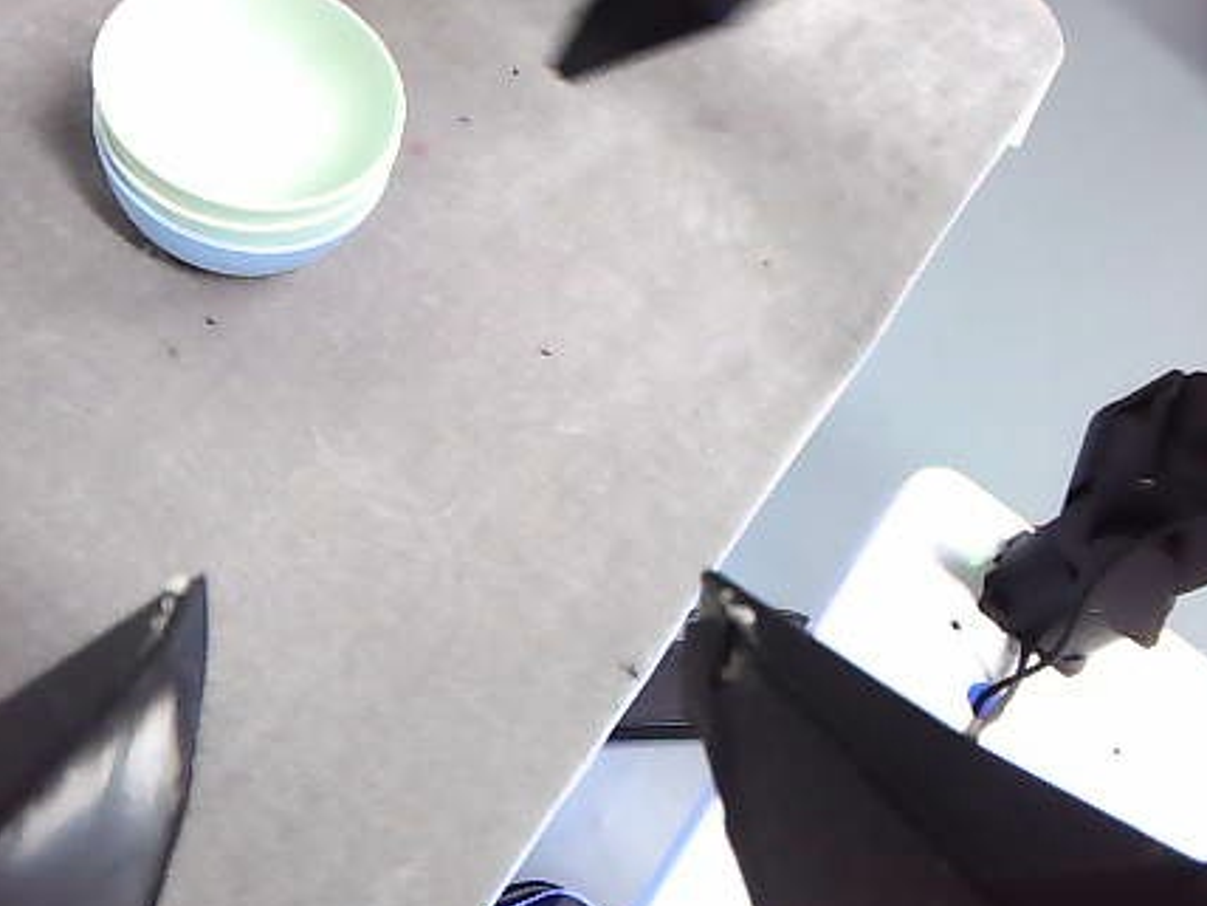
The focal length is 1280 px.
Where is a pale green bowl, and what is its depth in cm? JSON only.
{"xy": [249, 97], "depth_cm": 62.6}
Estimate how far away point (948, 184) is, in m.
0.788
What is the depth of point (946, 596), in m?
0.624
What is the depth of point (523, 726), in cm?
54.1
